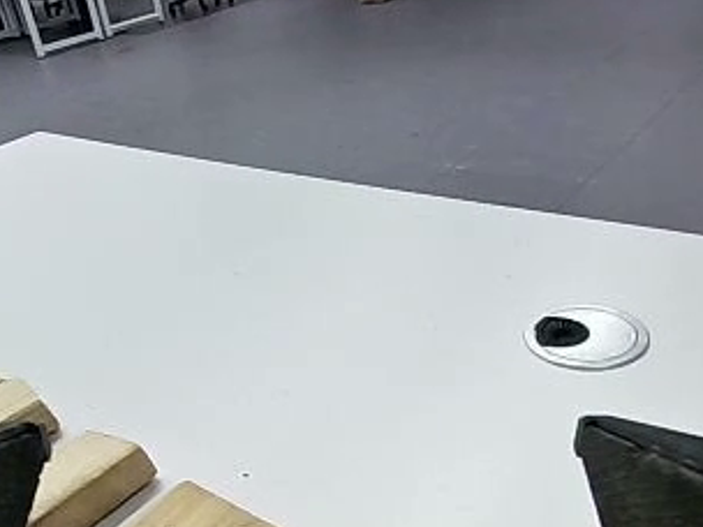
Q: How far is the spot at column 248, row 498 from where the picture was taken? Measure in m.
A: 0.280 metres
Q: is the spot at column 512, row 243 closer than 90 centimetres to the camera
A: yes
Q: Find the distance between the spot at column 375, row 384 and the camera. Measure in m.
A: 0.342 metres
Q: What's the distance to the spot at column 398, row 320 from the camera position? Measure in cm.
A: 39.3 centimetres
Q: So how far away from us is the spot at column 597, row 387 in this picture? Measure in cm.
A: 32.2 centimetres
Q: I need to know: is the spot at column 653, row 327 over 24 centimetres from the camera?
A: yes
